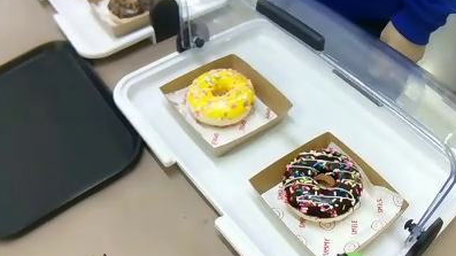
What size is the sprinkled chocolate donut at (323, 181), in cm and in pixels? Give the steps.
Physical size ~ 9.1 cm
Endpoints: (283, 184), (362, 184)
Apparent size = 362 - 283 = 79 px
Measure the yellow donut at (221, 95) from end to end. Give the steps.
Physical size ~ 9.0 cm
Endpoints: (187, 97), (254, 97)
Apparent size = 254 - 187 = 67 px
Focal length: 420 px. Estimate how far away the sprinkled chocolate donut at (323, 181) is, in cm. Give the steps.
Distance = focal length * physical size / apparent size = 420 * 9.1 / 79 = 48.4 cm
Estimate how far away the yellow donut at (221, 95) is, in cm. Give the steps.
Distance = focal length * physical size / apparent size = 420 * 9.0 / 67 = 56.4 cm
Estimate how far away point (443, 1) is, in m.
0.640
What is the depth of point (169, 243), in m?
0.456
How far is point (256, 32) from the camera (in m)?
0.700
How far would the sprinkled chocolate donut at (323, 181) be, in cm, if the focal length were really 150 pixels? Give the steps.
Distance = focal length * physical size / apparent size = 150 * 9.1 / 79 = 17.3 cm
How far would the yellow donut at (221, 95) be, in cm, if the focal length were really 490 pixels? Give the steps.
Distance = focal length * physical size / apparent size = 490 * 9.0 / 67 = 65.8 cm
